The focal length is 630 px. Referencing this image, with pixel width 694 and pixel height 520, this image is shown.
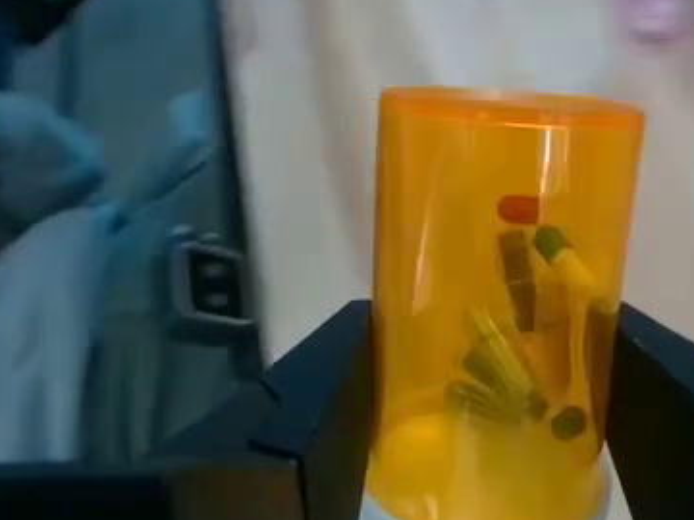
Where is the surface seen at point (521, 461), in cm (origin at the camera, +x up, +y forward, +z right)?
(-2.9, 9.0, 2.6)

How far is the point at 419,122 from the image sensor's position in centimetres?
8.6

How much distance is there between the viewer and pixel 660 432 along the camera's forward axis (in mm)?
77

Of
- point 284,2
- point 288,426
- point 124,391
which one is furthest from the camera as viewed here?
point 124,391

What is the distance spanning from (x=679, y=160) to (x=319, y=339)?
204mm

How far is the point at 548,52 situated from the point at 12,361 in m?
0.523

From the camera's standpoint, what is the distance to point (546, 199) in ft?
0.271

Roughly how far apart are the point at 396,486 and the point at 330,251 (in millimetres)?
251

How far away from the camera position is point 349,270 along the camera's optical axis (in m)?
0.331

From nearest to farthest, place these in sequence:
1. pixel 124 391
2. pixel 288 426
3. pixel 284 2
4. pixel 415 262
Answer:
pixel 288 426 < pixel 415 262 < pixel 284 2 < pixel 124 391

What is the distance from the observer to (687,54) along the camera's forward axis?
0.241m

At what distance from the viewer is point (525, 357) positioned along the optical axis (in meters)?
0.087

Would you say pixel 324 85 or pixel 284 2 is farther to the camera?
pixel 284 2

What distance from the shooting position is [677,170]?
23.2 cm

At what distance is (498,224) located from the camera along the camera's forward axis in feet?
0.275

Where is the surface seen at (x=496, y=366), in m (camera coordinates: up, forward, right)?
(-0.015, 0.088, 0.021)

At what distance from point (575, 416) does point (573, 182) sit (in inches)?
1.35

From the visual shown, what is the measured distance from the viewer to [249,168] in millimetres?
410

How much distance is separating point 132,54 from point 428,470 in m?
0.564

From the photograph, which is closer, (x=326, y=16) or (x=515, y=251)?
(x=515, y=251)

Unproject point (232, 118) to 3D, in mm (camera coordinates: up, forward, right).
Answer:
(96, 438, -76)

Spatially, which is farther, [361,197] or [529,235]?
[361,197]

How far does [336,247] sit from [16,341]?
0.391m
